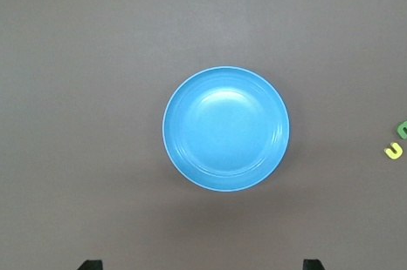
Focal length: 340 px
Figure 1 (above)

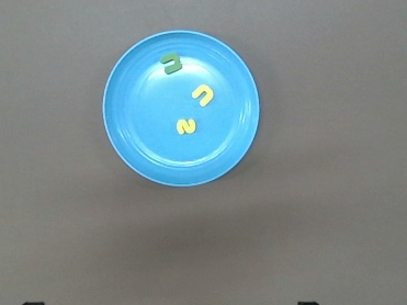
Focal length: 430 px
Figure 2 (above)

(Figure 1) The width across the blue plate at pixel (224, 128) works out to 0.20 meters.
